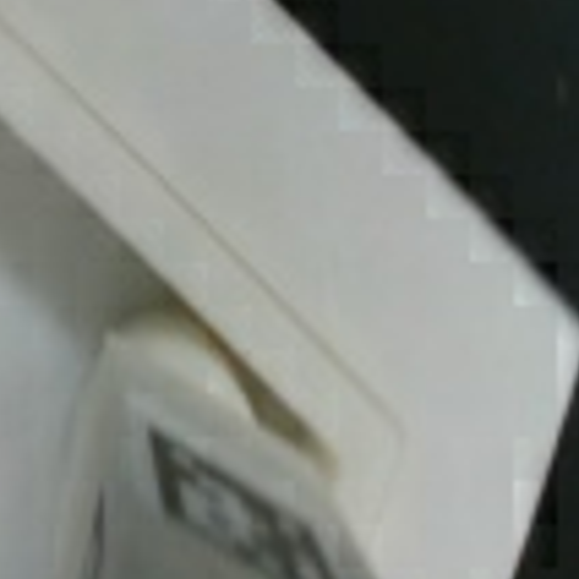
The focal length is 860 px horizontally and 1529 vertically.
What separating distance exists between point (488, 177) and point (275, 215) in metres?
0.051

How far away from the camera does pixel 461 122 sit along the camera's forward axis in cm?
15.5

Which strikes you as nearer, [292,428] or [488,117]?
[292,428]

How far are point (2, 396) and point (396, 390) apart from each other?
0.216 ft

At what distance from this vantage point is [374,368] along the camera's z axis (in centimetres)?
12.5

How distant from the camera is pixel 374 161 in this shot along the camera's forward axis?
123 millimetres

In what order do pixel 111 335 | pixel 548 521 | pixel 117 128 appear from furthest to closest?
pixel 548 521, pixel 111 335, pixel 117 128

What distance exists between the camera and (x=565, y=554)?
0.164 meters

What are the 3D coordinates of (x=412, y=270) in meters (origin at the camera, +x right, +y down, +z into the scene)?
(0.017, -0.002, 0.125)

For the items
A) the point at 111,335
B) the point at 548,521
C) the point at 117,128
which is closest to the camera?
the point at 117,128

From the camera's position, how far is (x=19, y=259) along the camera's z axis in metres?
0.141

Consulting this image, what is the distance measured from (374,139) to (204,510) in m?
0.049

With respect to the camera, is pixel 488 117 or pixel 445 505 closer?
pixel 445 505

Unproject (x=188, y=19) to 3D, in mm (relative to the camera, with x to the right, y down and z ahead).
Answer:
(-14, -21, 117)

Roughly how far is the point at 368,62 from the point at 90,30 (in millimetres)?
55

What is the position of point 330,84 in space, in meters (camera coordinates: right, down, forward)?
(0.006, -0.016, 0.121)

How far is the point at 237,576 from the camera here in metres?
0.076

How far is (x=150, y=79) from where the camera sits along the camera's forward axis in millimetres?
117

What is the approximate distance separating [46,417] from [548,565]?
0.299ft

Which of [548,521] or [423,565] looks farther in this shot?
[548,521]

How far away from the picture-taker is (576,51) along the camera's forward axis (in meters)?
0.158

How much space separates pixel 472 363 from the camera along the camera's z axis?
0.128 m
